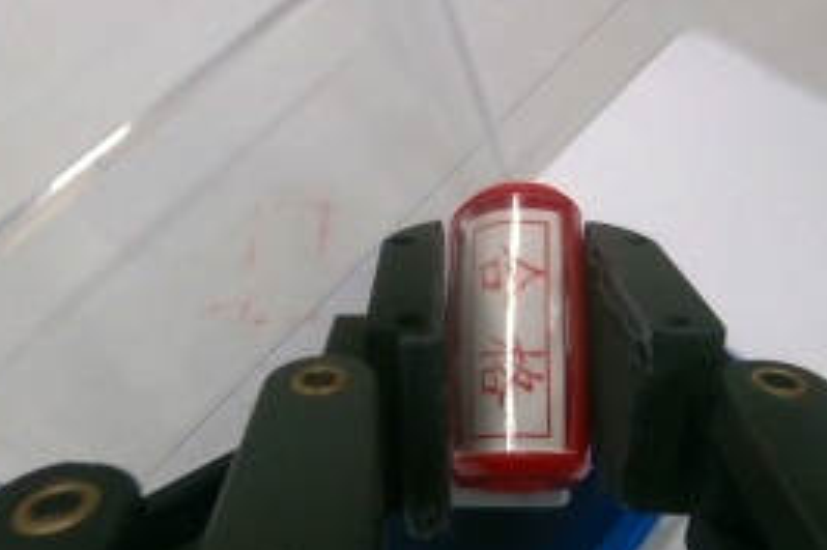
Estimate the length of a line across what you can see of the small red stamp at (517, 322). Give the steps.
Real size ≈ 4.9 cm
Edge pixels: (514, 184), (521, 492)
Apparent size = sqrt((521 - 514)^2 + (492 - 184)^2) = 308 px
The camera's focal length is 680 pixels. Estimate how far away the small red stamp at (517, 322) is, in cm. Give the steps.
Depth = focal length * real size / apparent size = 680 * 4.9 / 308 = 10.8 cm
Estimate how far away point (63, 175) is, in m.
0.227
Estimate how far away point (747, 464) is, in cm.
7.1
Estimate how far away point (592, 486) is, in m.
0.168
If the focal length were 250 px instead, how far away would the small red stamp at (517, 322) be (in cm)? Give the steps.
Depth = focal length * real size / apparent size = 250 * 4.9 / 308 = 4.0 cm
